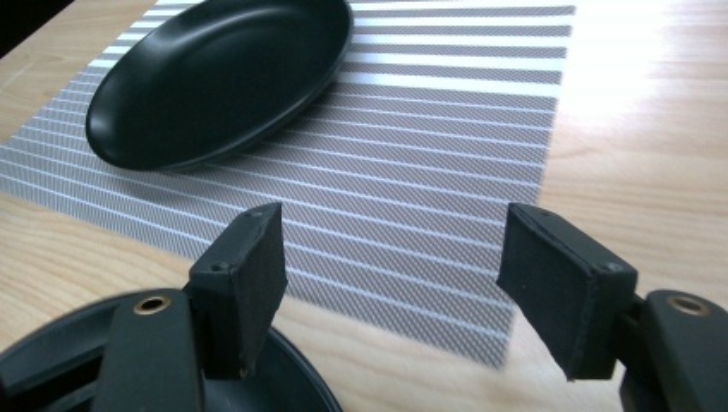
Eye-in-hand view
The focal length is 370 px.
camera depth of the point at column 618, row 376 ... 132 millimeters
camera-to-point at column 97, row 284 distance ... 219 millimeters
the point at column 703, row 280 z-depth ... 143 millimeters
range the point at column 495, row 69 to the point at column 97, row 284 ... 276 millimeters
less depth (the point at column 476, row 229 vs the point at column 242, row 47) ... the point at column 476, row 229
camera-to-point at column 321, row 229 distance ... 200 millimeters
